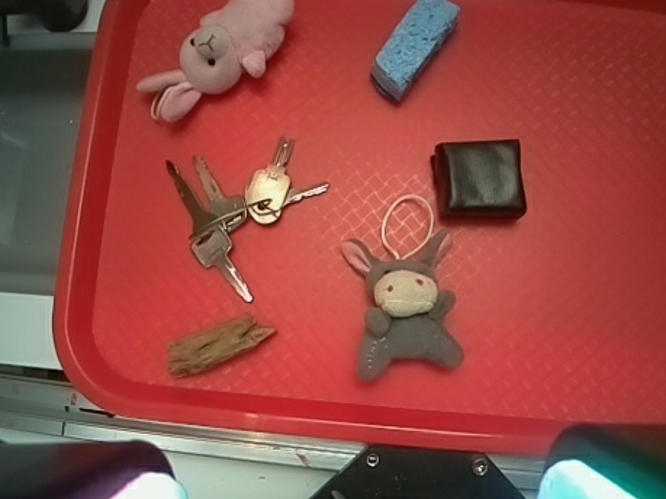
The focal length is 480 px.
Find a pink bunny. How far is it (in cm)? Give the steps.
Pixel: (240, 36)
Edges: (200, 23), (240, 74)
Size in the image = √((240 − 200)² + (74 − 23)²) = 65 px
Real size ≈ 3.7 cm
Distance from the camera = focal length × real size / size in the image = 480 × 3.7 / 65 = 27.3 cm
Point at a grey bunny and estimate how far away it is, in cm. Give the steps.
Pixel: (404, 324)
Edges: (368, 309), (455, 299)
Size in the image = √((455 − 368)² + (309 − 299)²) = 88 px
Real size ≈ 4.6 cm
Distance from the camera = focal length × real size / size in the image = 480 × 4.6 / 88 = 25.1 cm
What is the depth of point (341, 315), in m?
0.278
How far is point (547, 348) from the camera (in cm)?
27.3
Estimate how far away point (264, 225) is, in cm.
28.4
